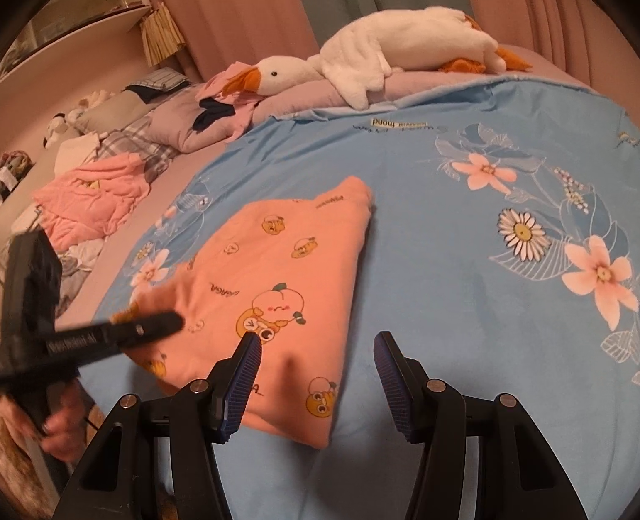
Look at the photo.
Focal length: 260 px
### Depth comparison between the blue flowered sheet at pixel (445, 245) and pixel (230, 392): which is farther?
The blue flowered sheet at pixel (445, 245)

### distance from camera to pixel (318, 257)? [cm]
19.4 cm

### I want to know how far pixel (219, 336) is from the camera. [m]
0.167 m

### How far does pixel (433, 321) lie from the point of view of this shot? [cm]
17.4 cm

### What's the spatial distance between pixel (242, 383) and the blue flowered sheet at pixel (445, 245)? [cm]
20.6 cm

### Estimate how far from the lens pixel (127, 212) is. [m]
0.643 m

